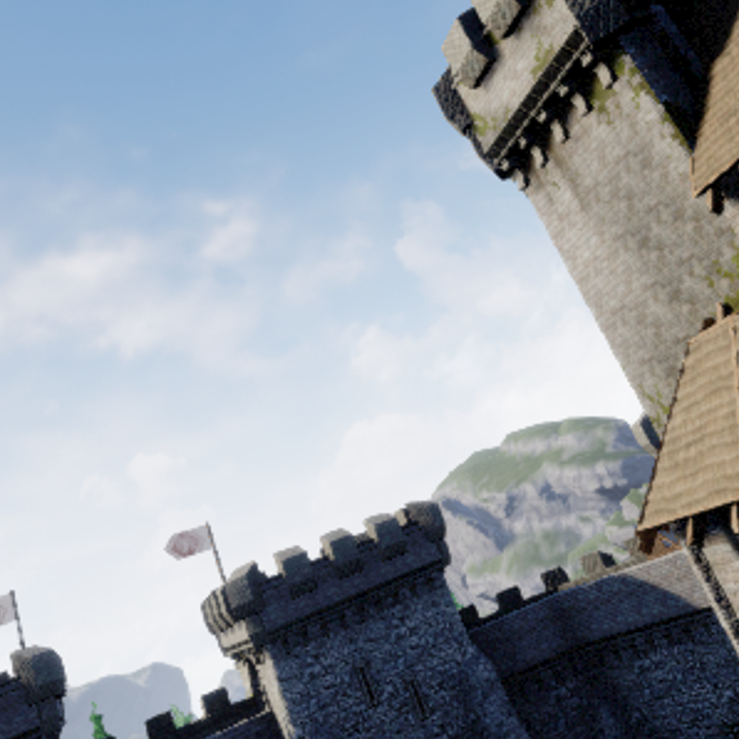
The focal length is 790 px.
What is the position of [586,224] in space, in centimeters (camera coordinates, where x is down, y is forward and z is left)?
(-423, 2225, -608)

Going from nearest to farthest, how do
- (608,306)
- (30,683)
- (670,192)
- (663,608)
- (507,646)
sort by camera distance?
(670,192), (608,306), (30,683), (663,608), (507,646)

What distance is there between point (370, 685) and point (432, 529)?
789 centimetres

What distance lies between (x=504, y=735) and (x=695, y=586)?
11535 mm

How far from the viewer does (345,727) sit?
39.6 m

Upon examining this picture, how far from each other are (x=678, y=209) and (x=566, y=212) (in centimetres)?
402

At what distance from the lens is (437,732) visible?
40.8 m

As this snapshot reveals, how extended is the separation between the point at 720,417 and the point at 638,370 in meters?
5.57

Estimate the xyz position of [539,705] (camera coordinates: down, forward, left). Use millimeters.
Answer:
(16775, 44625, -8635)

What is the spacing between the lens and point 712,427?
16.9 m

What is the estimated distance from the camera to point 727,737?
41224 mm

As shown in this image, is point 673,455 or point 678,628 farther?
point 678,628

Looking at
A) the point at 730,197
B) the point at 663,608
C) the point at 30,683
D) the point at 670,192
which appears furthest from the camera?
the point at 663,608

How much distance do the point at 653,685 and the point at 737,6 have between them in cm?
3507

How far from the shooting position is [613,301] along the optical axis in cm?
2226

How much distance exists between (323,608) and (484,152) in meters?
25.0

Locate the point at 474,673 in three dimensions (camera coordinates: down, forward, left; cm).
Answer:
(1438, 4197, -505)

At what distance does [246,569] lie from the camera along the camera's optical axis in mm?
40055

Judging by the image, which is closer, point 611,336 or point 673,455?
point 673,455

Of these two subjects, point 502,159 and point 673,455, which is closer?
point 673,455

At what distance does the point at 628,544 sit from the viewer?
47.3 meters

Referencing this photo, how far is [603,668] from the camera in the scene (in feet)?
147

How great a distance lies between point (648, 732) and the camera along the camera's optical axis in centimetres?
4355
